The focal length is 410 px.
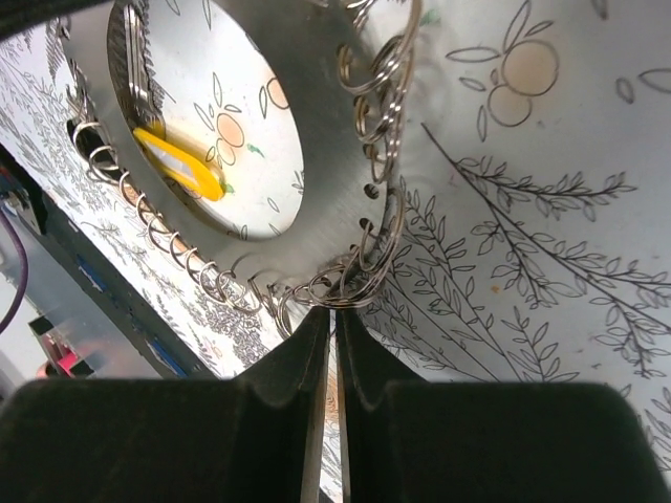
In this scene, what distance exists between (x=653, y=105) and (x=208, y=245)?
6.35 inches

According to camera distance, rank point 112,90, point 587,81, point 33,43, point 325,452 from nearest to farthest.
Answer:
1. point 587,81
2. point 112,90
3. point 33,43
4. point 325,452

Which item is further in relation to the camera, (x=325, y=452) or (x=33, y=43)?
(x=325, y=452)

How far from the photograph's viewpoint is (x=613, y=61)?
0.223 feet

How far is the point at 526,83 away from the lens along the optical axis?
0.078 metres

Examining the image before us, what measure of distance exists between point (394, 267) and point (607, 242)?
5.6cm

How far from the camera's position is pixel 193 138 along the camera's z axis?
0.500 feet

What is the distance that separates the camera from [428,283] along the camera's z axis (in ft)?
0.393

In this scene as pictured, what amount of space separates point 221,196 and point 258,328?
0.243 ft

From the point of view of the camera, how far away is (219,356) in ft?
0.859

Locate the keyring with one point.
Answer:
(333, 136)

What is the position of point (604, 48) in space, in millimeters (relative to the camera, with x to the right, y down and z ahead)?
(45, -35, 68)

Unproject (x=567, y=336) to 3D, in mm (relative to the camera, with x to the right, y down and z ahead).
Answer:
(57, 20, 101)

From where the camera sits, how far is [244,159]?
0.141 metres

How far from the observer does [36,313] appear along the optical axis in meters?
0.781

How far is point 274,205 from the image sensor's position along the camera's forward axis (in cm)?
14.4

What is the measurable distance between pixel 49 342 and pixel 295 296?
0.784 meters
